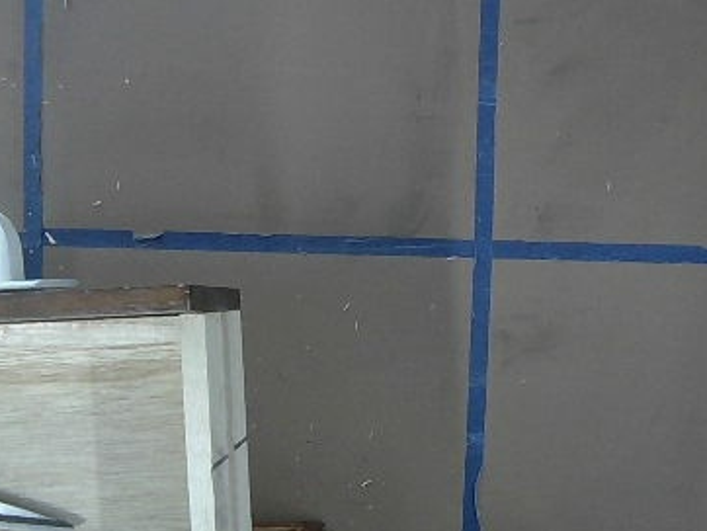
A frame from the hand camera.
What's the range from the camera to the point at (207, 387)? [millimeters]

338 millimeters

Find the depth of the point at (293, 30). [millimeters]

494 millimeters

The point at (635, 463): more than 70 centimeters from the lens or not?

no

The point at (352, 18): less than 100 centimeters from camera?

yes

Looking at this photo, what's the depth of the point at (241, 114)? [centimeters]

49.7 centimeters

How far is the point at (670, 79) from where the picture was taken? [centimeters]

47.6 centimeters

